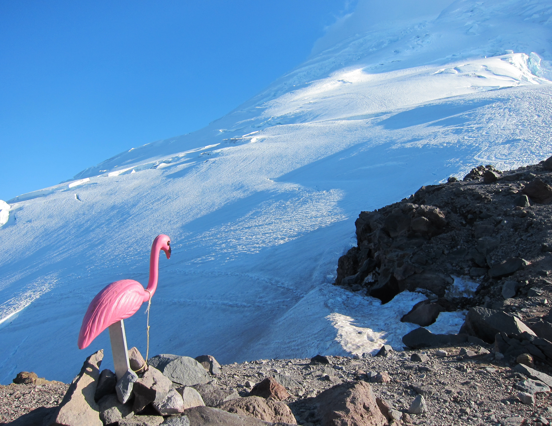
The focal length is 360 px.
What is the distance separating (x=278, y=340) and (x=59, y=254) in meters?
18.4

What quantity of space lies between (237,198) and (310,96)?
38.4 metres

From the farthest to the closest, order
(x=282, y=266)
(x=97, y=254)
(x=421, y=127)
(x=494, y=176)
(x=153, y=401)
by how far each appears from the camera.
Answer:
1. (x=421, y=127)
2. (x=97, y=254)
3. (x=282, y=266)
4. (x=494, y=176)
5. (x=153, y=401)

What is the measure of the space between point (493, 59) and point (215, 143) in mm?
42791

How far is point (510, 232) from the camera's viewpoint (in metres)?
6.95

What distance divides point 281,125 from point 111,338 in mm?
37722

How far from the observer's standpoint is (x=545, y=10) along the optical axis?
71.1 meters

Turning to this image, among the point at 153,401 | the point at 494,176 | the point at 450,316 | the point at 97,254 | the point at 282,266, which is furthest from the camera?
the point at 97,254

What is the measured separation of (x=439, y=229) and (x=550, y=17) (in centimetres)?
8799

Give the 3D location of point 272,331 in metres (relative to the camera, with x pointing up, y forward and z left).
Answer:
(-2.75, 8.36, 0.07)

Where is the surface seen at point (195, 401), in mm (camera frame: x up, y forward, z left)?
(-1771, 3391, 755)

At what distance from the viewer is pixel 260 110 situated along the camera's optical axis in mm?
58688

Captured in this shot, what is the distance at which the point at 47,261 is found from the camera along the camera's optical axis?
2039 cm

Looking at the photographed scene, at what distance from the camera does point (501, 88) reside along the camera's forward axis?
34.2m

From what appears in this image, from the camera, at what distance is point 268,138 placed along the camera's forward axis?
35.2 m

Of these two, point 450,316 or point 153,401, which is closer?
point 153,401

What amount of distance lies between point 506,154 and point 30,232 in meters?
29.9

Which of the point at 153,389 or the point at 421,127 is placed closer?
the point at 153,389

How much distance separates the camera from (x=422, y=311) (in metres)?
6.39

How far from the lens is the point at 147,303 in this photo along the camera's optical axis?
43.5ft

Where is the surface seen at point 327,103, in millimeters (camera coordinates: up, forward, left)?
(13642, 45031, -6369)

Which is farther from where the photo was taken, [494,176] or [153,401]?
[494,176]

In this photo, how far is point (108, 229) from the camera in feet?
75.6
